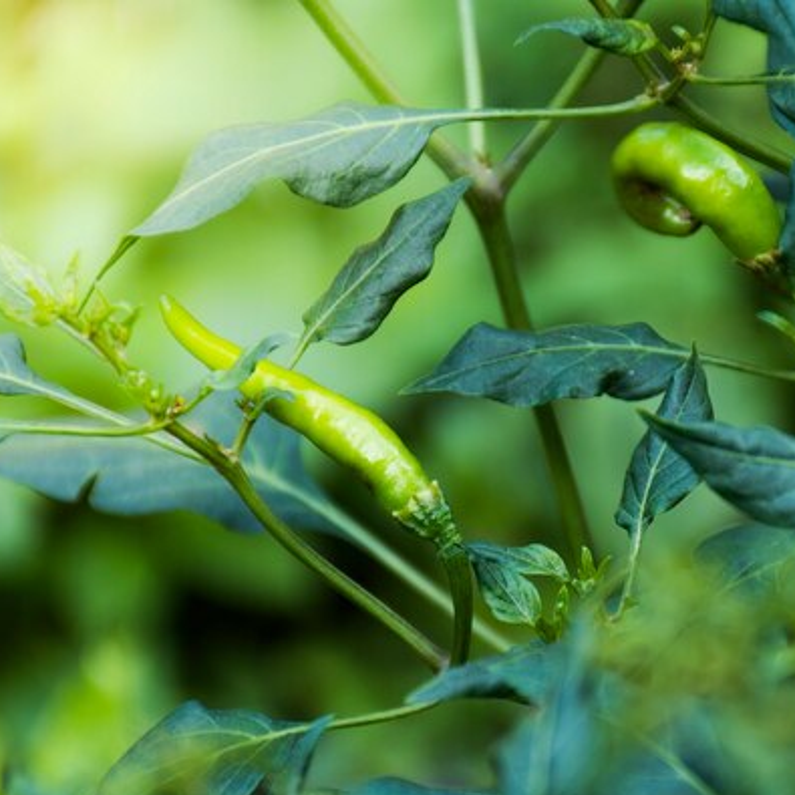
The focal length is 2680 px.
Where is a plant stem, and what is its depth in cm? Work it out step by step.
Position in the image: (306, 548)
Opposite edges: (172, 423), (441, 667)
Size in pixels = √((441 - 172)² + (667 - 423)²) = 363 px
Physical size ≈ 7.1 cm
Distance = focal length · physical size / size in pixels = 2680 · 7.1 / 363 = 52.4 cm
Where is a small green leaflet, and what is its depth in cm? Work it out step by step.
Position in the image: (300, 160)
Opposite edges: (131, 232), (461, 115)
Size in pixels = √((461 - 131)² + (232 - 115)²) = 350 px
Physical size ≈ 6.8 cm
Distance = focal length · physical size / size in pixels = 2680 · 6.8 / 350 = 52.1 cm
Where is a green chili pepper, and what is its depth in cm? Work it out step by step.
Position in the image: (347, 447)
Opposite edges: (162, 298), (471, 608)
Size in pixels = √((471 - 162)² + (608 - 298)²) = 438 px
Physical size ≈ 8.7 cm
Distance = focal length · physical size / size in pixels = 2680 · 8.7 / 438 = 53.2 cm
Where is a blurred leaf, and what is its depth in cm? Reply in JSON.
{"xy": [166, 471], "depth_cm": 62.1}
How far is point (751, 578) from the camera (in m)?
0.469
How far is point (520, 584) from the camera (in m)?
0.496
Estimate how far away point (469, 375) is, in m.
0.530
